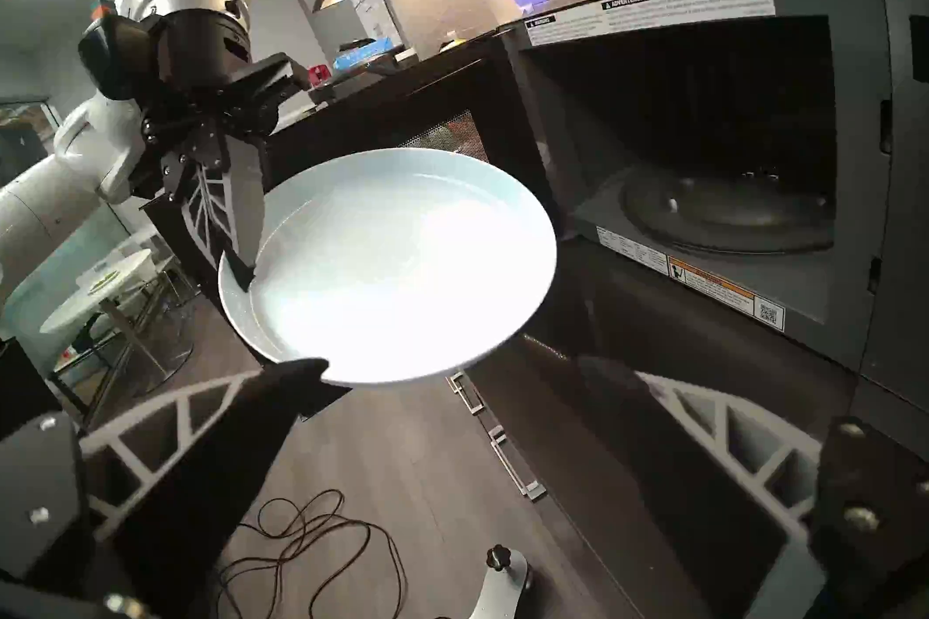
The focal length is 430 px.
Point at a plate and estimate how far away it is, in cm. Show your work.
Location: (402, 260)
Edge pixels: (218, 287), (555, 244)
Size in pixels = √((555 − 218)² + (287 − 244)²) = 340 px
Real size ≈ 18.2 cm
Distance from the camera = focal length × real size / size in pixels = 430 × 18.2 / 340 = 23.0 cm
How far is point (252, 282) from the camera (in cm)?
23.4
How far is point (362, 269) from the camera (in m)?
0.245
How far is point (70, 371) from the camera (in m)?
3.033
